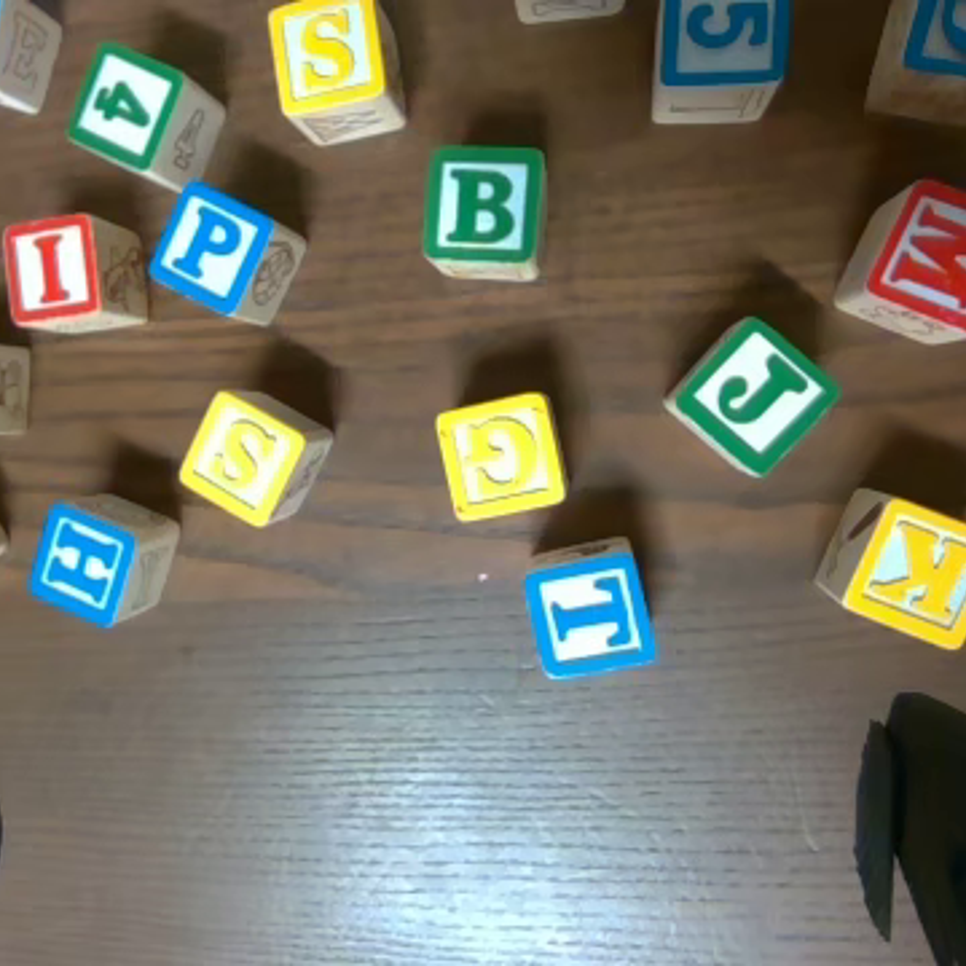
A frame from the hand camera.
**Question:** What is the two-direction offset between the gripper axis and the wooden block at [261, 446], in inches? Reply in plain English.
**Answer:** Move 1.7 in to the left and 0.9 in down.

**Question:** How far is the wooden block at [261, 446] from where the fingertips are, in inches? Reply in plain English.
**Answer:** 6.5 in away.

